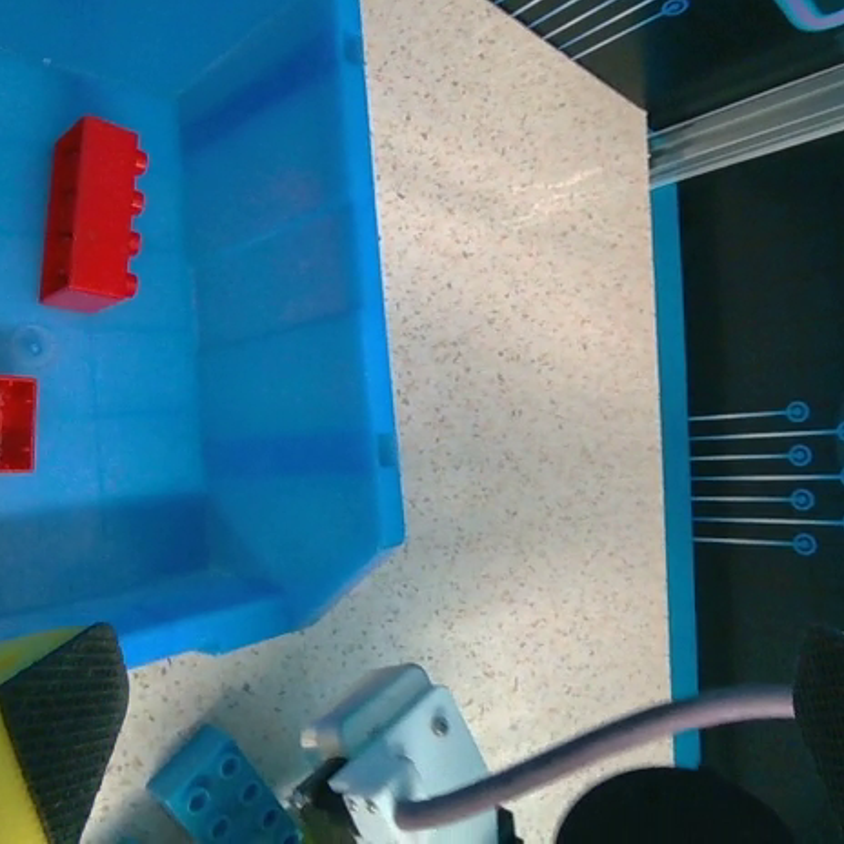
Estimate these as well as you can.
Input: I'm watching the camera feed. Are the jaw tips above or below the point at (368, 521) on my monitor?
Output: Below.
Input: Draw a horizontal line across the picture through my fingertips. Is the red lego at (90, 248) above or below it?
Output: Above.
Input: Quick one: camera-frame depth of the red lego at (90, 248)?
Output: 24.5 centimeters.
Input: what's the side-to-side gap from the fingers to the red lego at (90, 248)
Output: 13.1 centimeters left.
